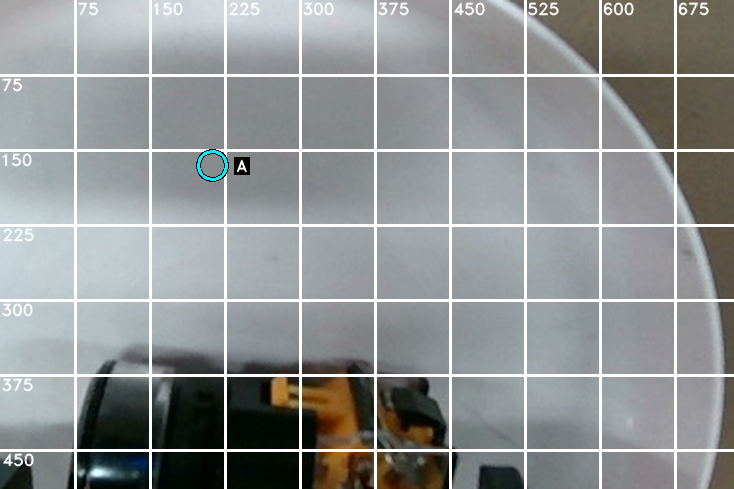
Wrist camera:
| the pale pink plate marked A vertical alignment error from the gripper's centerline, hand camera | Up: 7.0 centimeters. |
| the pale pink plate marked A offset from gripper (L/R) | Left: 0.8 centimeters. |
